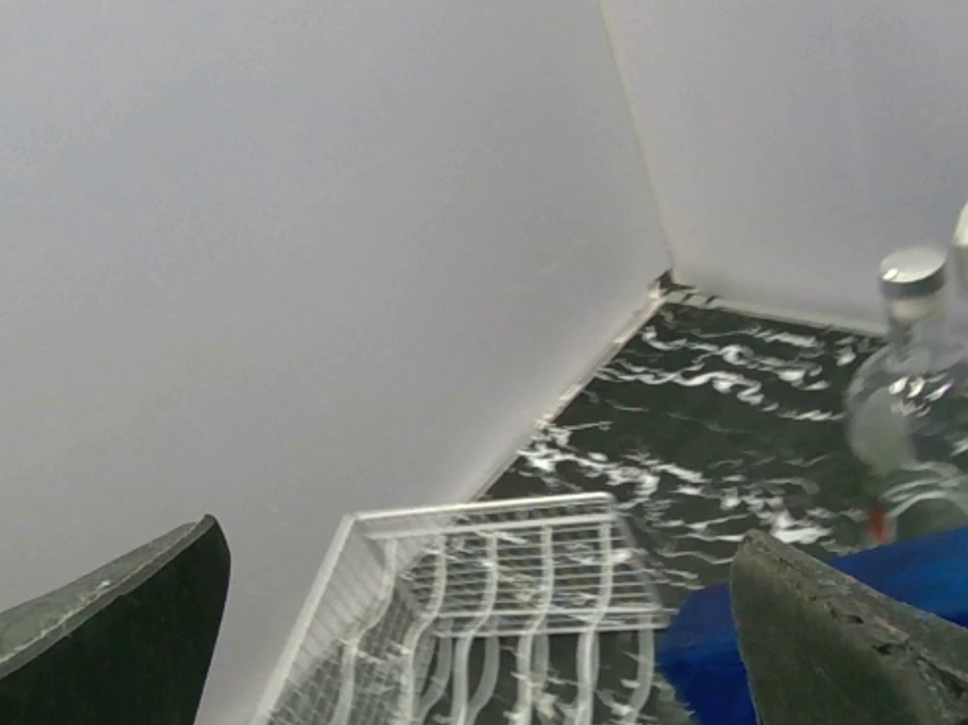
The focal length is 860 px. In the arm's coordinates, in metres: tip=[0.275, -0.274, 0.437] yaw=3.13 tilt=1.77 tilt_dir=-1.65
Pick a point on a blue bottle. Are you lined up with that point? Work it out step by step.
Blue bottle: pixel (947, 592)
Spot straight below the gripper: below the picture
Offset right in the picture: about 0.132 m
Offset up in the picture: about 0.133 m
Picture right, in the arm's axes = (cos(yaw), sin(yaw)) = (cos(3.13), sin(3.13)) = (-1.000, 0.012)
Picture up, in the arm's axes = (-sin(yaw), cos(yaw)) = (-0.012, -1.000)
Move = offset right * picture right + offset up * picture up = 0.132 * (-1.000, 0.012) + 0.133 * (-0.012, -1.000) = (-0.134, -0.131) m
New position = tip + move = (0.275, -0.274) + (-0.134, -0.131) = (0.141, -0.405) m
Distance to move = sqrt((-0.134)^2 + (-0.131)^2) = 0.187 m
Lined up (within 0.02 m)? 0.187 >= 0.02, so no
